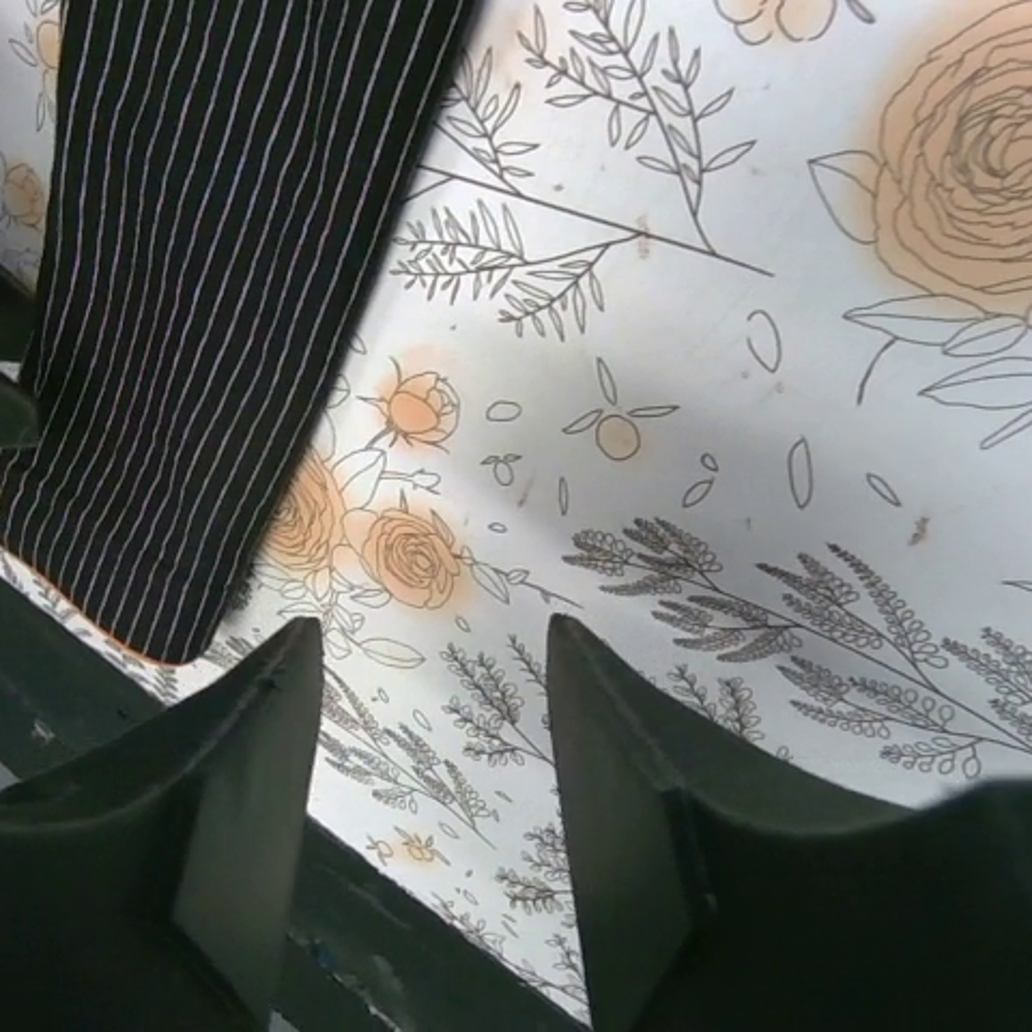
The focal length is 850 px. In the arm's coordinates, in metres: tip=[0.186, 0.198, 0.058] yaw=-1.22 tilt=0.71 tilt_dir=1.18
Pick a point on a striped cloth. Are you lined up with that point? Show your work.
Striped cloth: at (237, 149)
Where the gripper would land if lowered straight down: (550, 540)
Gap right in the image ≈ -0.076 m
Gap up in the image ≈ 0.079 m
Image right, in the arm's axes = (cos(yaw), sin(yaw)) = (cos(-1.22), sin(-1.22)) = (0.344, -0.939)
Image up, in the arm's axes = (-sin(yaw), cos(yaw)) = (0.939, 0.344)
Move = gap right · image right + gap up · image up = -0.076 · (0.344, -0.939) + 0.079 · (0.939, 0.344) = (0.048, 0.099) m
Target = tip + move = (0.186, 0.198) + (0.048, 0.099) = (0.234, 0.297) m
Length of the move = √(0.048² + 0.099²) = 0.110 m
Lined up (within 0.02 m)? 0.110 ≥ 0.02, so no
